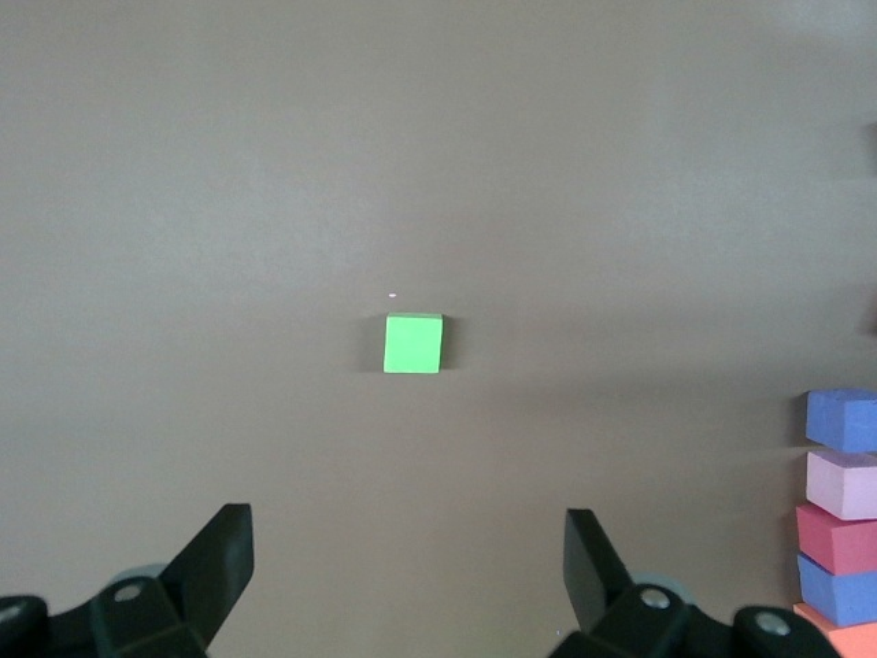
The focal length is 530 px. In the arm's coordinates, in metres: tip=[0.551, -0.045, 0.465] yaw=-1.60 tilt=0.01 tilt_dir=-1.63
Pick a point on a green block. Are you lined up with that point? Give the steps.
Green block: pixel (413, 350)
Going straight down, the gripper lands at: (429, 359)
Offset right in the image ≈ -0.016 m
Offset up in the image ≈ 0.011 m
Image right, in the arm's axes = (cos(yaw), sin(yaw)) = (cos(-1.60), sin(-1.60)) = (-0.029, -1.000)
Image up, in the arm's axes = (-sin(yaw), cos(yaw)) = (1.000, -0.029)
Move = offset right × image right + offset up × image up = -0.016 × (-0.029, -1.000) + 0.011 × (1.000, -0.029) = (0.011, 0.016) m
New position = tip + move = (0.551, -0.045) + (0.011, 0.016) = (0.562, -0.029) m
Distance to move = √(0.011² + 0.016²) = 0.019 m
Lined up (within 0.02 m)? 0.019 < 0.02, so yes
